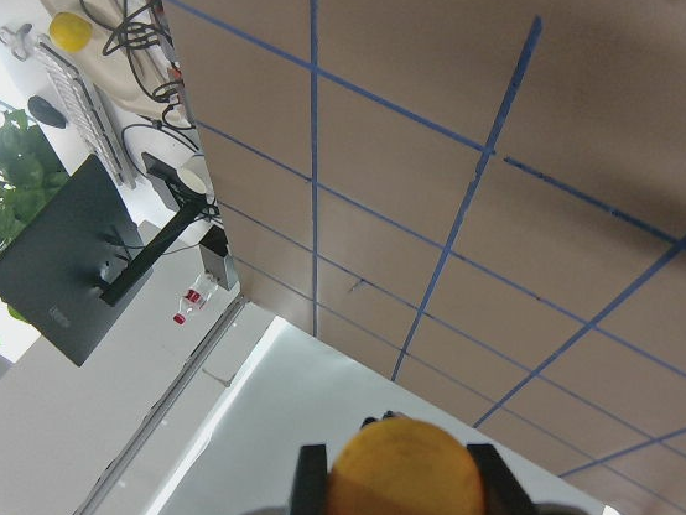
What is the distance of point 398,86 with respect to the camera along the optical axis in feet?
1.883

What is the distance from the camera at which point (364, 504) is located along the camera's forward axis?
14.6cm

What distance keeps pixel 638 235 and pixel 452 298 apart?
328 mm

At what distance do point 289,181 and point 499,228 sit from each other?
1.034 ft

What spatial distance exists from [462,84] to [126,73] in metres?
0.705

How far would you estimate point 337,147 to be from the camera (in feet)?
2.337

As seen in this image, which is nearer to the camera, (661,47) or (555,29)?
(661,47)

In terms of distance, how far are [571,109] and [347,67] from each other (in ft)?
0.751

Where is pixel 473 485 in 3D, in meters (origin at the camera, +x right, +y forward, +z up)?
(0.033, 0.145, -0.058)

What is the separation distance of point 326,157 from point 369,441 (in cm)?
61.3

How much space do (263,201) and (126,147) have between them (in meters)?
0.556

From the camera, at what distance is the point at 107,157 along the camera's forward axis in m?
1.381

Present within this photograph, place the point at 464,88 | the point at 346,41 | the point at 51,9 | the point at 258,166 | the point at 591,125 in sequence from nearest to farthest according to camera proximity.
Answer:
1. the point at 591,125
2. the point at 464,88
3. the point at 346,41
4. the point at 258,166
5. the point at 51,9

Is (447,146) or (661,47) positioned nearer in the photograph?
(661,47)

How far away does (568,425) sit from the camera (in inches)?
36.67

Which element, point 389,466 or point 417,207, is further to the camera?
point 417,207

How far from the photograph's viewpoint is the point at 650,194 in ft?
1.657

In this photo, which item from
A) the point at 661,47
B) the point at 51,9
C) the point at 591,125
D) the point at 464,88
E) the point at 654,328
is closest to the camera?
the point at 661,47

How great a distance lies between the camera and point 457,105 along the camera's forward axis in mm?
550

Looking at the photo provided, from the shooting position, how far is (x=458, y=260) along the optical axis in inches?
30.04

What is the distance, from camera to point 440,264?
0.794 m

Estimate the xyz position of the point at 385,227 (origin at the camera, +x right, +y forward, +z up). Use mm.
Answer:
(59, 791, 42)

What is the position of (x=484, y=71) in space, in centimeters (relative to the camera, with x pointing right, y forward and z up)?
(12.3, 50.2, 16.2)
